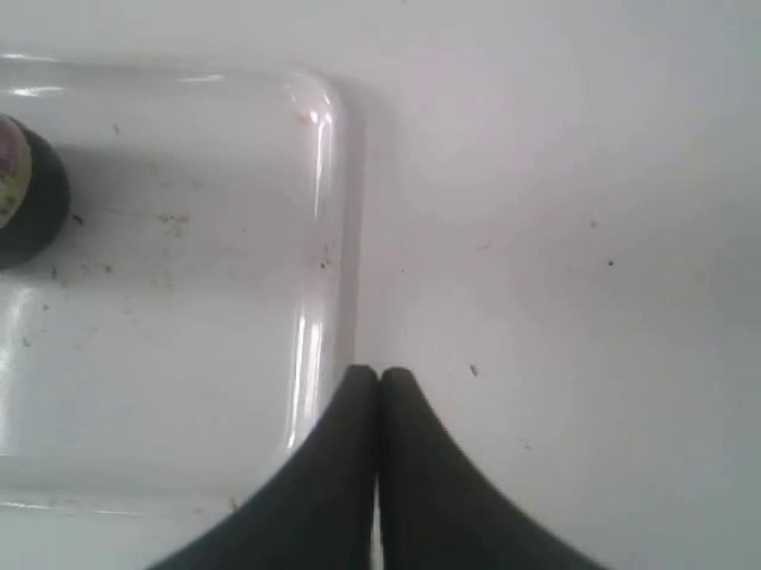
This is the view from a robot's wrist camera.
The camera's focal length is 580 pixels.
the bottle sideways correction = Left by 13.3 cm.
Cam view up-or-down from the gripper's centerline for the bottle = Up.
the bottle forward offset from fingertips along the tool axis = 12.8 cm.
